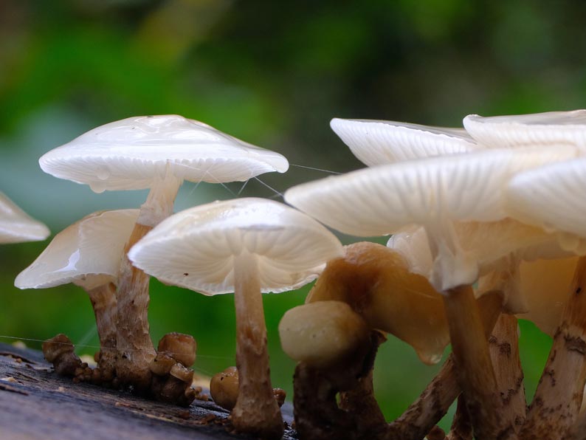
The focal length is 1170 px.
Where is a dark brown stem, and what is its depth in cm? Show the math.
Pixel: (138, 293)
Edge pixels: (125, 384), (158, 180)
Size in pixels = sqrt((158 - 125)**2 + (384 - 180)**2) = 207 px
Actual size ~ 4.4 cm
Depth = focal length * actual size / size in pixels = 1170 * 4.4 / 207 = 24.9 cm
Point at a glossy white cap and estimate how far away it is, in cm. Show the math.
Pixel: (156, 154)
Edge pixels: (40, 159), (280, 154)
Size in pixels = sqrt((280 - 40)**2 + (159 - 154)**2) = 240 px
Actual size ~ 4.9 cm
Depth = focal length * actual size / size in pixels = 1170 * 4.9 / 240 = 23.9 cm
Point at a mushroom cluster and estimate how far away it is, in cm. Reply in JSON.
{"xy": [450, 274], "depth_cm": 20.8}
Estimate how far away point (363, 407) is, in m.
0.217
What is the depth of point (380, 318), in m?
0.224
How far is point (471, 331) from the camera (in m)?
0.214
